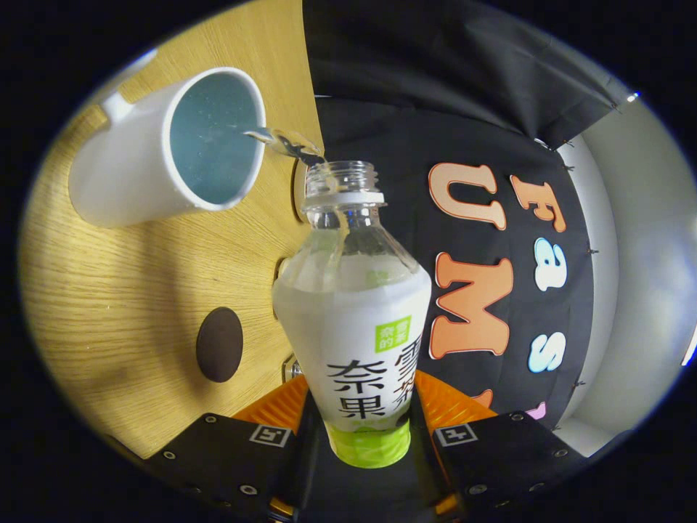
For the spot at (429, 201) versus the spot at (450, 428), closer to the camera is the spot at (450, 428).
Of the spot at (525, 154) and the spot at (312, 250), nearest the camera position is the spot at (312, 250).
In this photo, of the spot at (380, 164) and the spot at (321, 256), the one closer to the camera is the spot at (321, 256).
